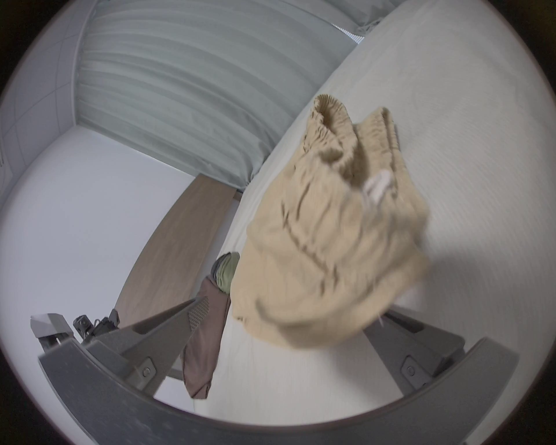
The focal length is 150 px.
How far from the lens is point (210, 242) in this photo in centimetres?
99.7

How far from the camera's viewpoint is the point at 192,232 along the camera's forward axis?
0.971m

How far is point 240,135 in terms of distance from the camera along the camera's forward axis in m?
0.998

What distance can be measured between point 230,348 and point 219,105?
4.188ft

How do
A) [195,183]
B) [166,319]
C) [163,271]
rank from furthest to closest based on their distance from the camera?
[195,183] → [163,271] → [166,319]

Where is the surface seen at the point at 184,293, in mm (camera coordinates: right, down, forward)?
(-540, 414, 744)

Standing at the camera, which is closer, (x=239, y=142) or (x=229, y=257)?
(x=229, y=257)

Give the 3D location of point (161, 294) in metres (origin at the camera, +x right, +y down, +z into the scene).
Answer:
(-0.660, 0.409, 0.675)

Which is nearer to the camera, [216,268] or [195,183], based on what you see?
[216,268]

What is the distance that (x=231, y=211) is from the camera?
1255mm

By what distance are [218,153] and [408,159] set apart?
1319 mm

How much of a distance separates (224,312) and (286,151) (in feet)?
1.875

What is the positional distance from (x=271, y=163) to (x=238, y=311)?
2.442 feet

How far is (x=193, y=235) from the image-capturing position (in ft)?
3.159

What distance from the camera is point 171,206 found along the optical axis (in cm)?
103.7

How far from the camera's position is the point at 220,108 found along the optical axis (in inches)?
33.89

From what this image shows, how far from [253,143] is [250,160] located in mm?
168

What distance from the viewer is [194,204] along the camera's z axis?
108.2 centimetres

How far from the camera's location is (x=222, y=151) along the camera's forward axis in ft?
3.680

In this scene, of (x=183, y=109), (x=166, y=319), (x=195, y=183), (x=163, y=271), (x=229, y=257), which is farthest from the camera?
(x=195, y=183)

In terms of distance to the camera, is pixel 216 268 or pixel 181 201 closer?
pixel 216 268

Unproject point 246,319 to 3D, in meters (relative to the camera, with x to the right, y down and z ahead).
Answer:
(-0.035, 0.113, 0.155)

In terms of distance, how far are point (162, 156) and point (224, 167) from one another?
2.069 feet
